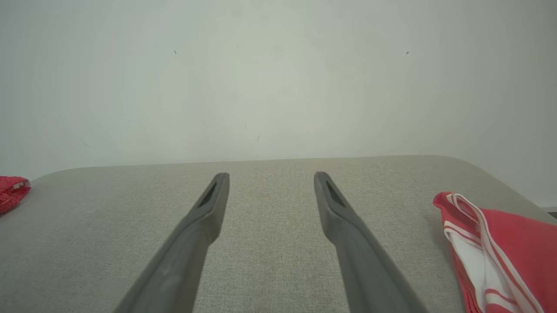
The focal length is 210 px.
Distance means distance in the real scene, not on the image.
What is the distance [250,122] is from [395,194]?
399 mm

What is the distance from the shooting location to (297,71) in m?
0.510

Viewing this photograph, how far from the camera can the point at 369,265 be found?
0.064 m

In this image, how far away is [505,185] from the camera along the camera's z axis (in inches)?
13.39

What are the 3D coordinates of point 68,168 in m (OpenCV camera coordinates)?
(-0.710, -0.015, 0.697)

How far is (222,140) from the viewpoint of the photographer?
1.989ft

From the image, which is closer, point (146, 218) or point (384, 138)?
point (146, 218)

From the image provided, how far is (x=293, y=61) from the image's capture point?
1.642 feet

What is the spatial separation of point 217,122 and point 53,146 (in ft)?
1.892

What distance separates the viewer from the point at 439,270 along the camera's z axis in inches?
8.14

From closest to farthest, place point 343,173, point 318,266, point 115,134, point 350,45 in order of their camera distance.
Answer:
point 318,266 → point 343,173 → point 350,45 → point 115,134

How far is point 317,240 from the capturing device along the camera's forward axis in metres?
0.247

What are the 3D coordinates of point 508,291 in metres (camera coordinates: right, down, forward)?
(0.183, 0.095, 0.159)

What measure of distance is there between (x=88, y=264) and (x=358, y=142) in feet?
1.905

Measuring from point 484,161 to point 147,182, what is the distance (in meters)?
0.825

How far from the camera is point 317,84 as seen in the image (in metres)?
0.519

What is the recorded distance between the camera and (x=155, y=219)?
297mm

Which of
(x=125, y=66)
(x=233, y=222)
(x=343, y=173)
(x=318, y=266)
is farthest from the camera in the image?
(x=125, y=66)

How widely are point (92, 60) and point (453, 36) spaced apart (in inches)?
34.18

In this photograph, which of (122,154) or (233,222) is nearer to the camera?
(233,222)

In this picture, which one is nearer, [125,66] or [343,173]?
[343,173]

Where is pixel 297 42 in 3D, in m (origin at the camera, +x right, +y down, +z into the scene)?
(0.043, -0.296, 0.483)

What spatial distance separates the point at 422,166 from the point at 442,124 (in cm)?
23.3
